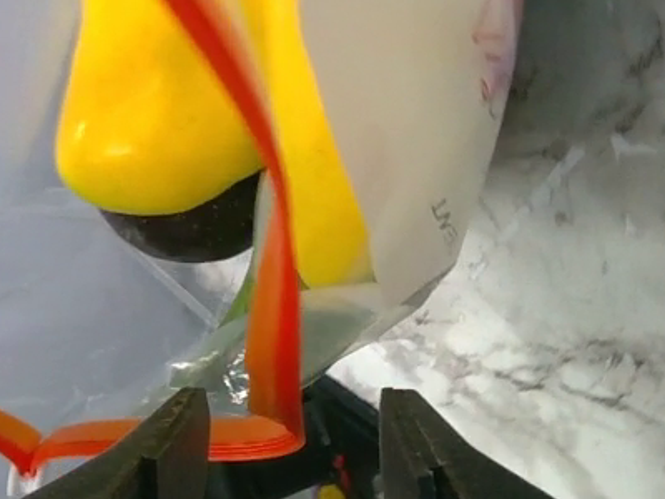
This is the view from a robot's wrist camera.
- How far does the spot at x=92, y=133 sit from the spot at x=351, y=20? Answer in metres.
- roughly 0.072 m
- From where the camera sits, does the spot at x=351, y=20 lie nearer than the spot at x=448, y=313?
- Yes.
- Estimate the distance between the camera and the spot at x=652, y=323. Answer in metres.
- Approximately 0.245 m.
- how far between the spot at x=448, y=313 and the spot at x=443, y=170
Answer in metres.
- About 0.211 m.
- Which one's nearer, the spot at x=637, y=368 or the spot at x=271, y=138?
- The spot at x=271, y=138.
- Range to the spot at x=92, y=133? Answer in metres.
- Somewhere near 0.173 m.
- what is distance between the spot at x=271, y=138 and the spot at x=652, y=323
Answer in metres.
- approx 0.167 m
- Report the depth value at the spot at x=443, y=170. Answer in metres.
- It's about 0.145 m away.
